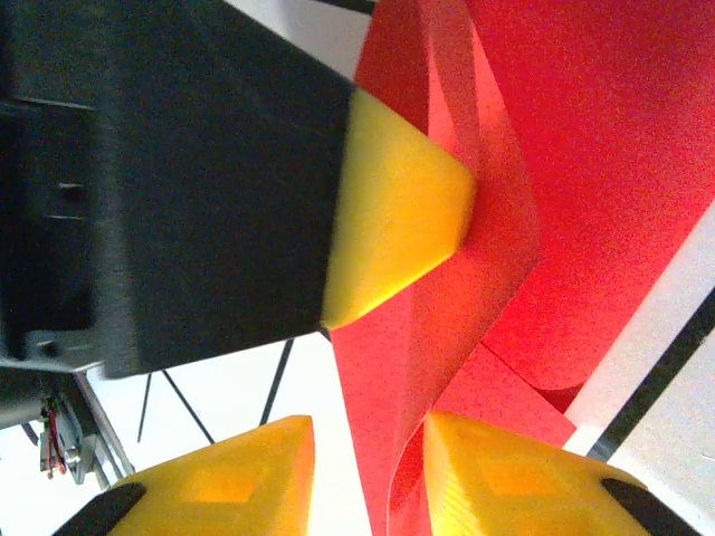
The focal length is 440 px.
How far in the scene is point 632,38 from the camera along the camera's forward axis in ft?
0.281

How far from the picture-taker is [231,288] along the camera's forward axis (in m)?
0.063

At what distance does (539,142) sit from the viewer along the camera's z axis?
100mm

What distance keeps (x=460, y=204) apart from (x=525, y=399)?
55mm

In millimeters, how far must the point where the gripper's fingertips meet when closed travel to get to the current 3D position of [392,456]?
51

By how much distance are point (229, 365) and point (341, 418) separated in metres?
0.071

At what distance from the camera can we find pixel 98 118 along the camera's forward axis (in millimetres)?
52

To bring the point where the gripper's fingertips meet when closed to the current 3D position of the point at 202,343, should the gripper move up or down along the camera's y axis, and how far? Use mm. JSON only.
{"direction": "up", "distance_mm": 24}

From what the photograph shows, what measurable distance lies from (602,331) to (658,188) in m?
0.031

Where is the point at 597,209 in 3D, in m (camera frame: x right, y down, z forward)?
(0.051, -0.013, 0.093)

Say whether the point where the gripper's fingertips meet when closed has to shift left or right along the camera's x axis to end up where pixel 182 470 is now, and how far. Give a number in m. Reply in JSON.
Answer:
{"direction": "left", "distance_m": 0.029}

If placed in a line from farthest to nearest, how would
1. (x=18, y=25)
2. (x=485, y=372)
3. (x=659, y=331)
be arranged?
(x=485, y=372)
(x=659, y=331)
(x=18, y=25)

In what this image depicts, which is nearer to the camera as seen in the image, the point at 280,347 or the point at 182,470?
the point at 182,470

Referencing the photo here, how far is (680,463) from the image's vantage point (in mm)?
88

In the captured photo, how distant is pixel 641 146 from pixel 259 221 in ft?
0.252

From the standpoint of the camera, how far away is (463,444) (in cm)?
7.3

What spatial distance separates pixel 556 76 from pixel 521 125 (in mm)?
12

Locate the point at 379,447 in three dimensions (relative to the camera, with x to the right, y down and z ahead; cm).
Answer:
(0.7, 5.6, 14.1)

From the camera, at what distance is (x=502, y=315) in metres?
0.110

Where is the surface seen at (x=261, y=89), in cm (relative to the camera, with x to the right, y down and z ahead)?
(-1.2, -2.3, 5.4)

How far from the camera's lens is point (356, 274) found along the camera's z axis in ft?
0.218

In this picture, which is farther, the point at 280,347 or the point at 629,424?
the point at 280,347

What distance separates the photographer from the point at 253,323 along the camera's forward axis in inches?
2.58

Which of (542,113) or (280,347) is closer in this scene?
(542,113)

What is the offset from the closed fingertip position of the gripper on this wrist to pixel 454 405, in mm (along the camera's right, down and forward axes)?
(25, 2, 29)

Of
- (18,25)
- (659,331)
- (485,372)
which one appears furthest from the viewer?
(485,372)
